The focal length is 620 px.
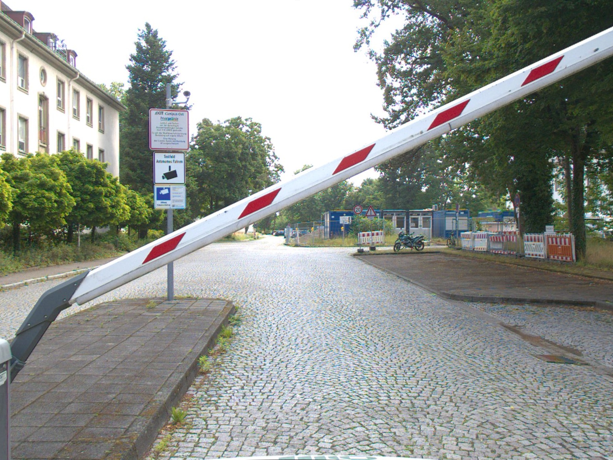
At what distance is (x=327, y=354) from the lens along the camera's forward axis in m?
7.94

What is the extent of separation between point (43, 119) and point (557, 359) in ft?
124

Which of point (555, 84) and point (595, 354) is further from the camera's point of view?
point (595, 354)

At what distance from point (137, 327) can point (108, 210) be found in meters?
23.0

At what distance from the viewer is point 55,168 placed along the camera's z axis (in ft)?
84.0

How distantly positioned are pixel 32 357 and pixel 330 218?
55.0 metres

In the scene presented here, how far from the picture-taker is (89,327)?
851 centimetres

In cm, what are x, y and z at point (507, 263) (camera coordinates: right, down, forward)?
(858, 135, 2664)

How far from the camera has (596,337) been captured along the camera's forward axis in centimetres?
984

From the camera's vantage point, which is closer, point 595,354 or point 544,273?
point 595,354

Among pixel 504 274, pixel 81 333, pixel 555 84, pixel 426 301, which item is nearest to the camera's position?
pixel 555 84

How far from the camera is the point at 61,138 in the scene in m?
42.1

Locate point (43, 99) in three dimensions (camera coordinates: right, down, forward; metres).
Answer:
(-16.64, -7.85, 38.73)

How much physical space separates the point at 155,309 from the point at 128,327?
6.70ft

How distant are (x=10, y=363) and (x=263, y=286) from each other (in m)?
14.3

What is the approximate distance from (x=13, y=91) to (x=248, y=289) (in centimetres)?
2512

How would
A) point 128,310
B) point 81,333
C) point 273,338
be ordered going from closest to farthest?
point 81,333
point 273,338
point 128,310

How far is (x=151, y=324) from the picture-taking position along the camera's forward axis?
28.6 feet

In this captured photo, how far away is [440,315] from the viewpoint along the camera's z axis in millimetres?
12326

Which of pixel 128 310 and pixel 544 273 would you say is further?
pixel 544 273

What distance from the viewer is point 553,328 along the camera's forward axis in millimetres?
10900

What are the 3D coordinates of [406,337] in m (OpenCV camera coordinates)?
(1.51, 1.56, 9.43)

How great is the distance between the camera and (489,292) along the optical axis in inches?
598
